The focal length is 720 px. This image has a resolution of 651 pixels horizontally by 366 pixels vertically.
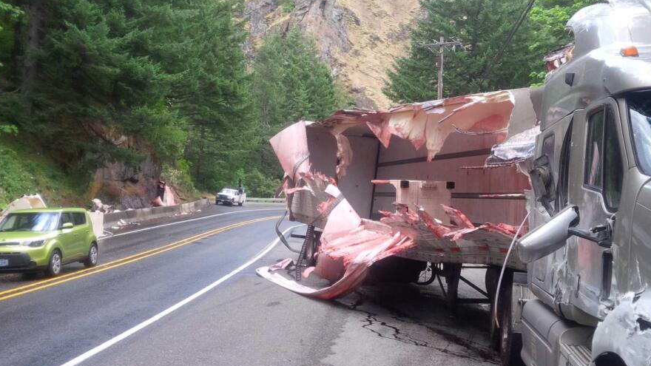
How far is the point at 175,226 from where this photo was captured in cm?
3270

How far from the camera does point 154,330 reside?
9.84 m

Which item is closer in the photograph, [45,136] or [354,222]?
[354,222]

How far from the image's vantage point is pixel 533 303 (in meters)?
7.14

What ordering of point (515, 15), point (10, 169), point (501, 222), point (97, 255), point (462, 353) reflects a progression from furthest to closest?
point (515, 15) → point (10, 169) → point (97, 255) → point (501, 222) → point (462, 353)

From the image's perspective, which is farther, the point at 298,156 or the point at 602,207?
the point at 298,156

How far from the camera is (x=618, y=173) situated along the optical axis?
15.6 feet

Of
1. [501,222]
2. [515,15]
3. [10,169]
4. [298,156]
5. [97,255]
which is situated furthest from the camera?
[515,15]

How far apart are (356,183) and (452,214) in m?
6.55

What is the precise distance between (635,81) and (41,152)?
32702 mm

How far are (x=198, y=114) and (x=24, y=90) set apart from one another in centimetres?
1369

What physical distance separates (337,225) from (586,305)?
26.3 ft

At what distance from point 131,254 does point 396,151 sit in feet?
29.8

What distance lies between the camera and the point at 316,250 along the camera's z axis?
15.9 meters

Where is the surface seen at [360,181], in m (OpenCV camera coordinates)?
(0.81, -0.03, 16.55)

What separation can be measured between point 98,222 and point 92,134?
9.96 meters

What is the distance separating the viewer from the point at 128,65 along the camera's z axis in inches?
1230

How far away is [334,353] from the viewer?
29.0ft

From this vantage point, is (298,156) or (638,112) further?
(298,156)

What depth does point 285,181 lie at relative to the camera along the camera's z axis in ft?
52.7

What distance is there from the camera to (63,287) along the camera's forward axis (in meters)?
13.9

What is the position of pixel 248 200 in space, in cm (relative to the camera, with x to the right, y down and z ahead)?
(-775, 178, 7154)

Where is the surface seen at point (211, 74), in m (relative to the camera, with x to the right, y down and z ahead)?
(-7.11, -6.75, 44.42)
